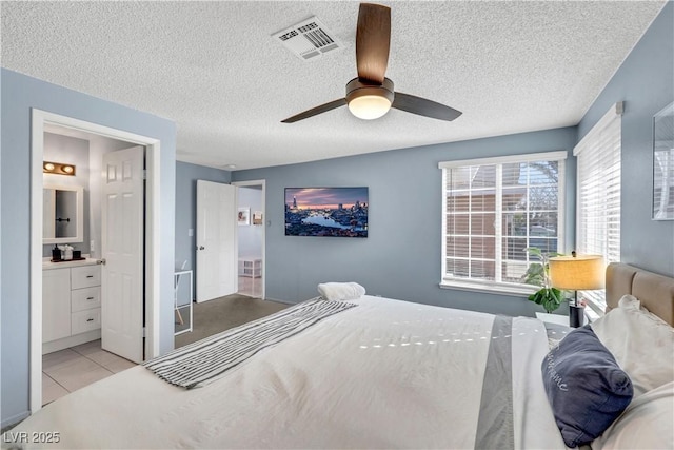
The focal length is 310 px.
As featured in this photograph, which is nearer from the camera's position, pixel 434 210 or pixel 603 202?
pixel 603 202

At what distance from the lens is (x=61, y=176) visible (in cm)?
375

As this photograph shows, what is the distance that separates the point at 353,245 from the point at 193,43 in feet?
11.2

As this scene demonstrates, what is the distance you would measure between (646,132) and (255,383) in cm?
232

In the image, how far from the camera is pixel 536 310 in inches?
137

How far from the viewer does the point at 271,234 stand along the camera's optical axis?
557 cm

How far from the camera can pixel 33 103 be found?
2223 mm

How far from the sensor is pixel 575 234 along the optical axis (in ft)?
10.6

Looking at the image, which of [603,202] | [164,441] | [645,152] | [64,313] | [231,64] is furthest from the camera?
[64,313]

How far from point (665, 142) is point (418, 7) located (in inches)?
50.7

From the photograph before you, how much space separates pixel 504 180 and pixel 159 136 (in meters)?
3.81

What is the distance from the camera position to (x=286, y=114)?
115 inches

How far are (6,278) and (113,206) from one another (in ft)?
4.78

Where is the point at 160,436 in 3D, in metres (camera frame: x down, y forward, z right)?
(0.72, 1.06, -0.60)

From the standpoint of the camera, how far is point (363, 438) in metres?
1.05

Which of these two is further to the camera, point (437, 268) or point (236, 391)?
point (437, 268)

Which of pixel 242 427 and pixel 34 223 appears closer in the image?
pixel 242 427

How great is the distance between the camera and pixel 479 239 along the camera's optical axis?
384 centimetres

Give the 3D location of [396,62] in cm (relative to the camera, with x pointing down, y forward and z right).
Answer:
(-105, 200, 38)

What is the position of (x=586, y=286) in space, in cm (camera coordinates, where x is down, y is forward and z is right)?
(42, 214, 172)

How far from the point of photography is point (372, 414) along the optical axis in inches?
46.6

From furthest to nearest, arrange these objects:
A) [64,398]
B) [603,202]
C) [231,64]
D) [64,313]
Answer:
1. [64,313]
2. [603,202]
3. [231,64]
4. [64,398]

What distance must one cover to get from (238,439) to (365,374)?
2.13ft
